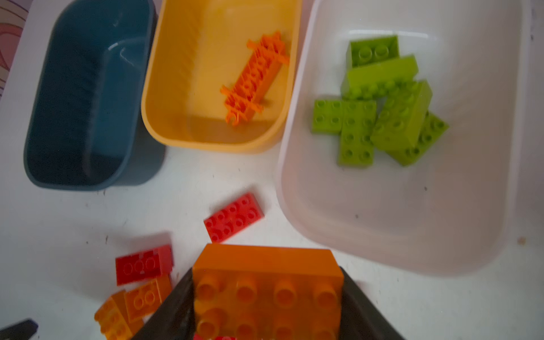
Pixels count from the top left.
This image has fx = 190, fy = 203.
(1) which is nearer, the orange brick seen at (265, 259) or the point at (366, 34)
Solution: orange brick seen at (265, 259)
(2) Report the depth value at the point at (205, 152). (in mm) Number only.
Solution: 257
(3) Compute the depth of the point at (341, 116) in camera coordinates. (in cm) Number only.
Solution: 20.3
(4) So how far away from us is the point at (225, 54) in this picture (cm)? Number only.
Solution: 26.6
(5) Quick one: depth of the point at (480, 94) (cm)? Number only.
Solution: 16.9
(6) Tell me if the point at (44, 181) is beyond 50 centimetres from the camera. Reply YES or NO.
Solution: NO
